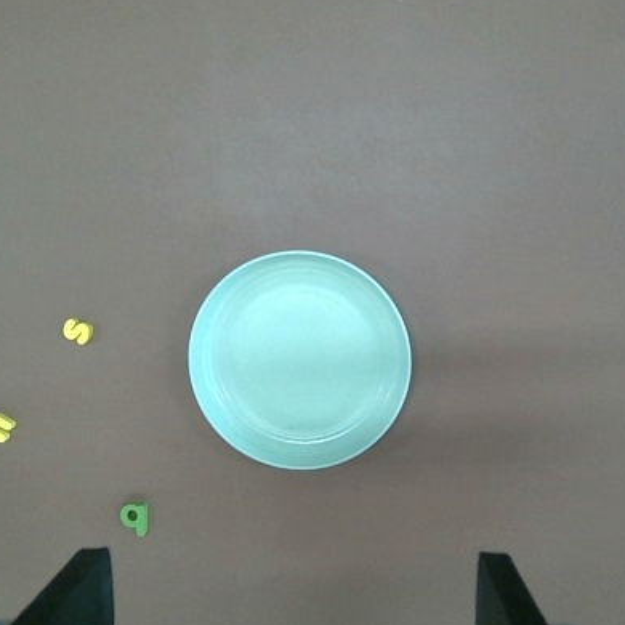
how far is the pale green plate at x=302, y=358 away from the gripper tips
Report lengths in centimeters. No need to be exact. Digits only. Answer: 41
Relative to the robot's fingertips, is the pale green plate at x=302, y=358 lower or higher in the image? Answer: higher
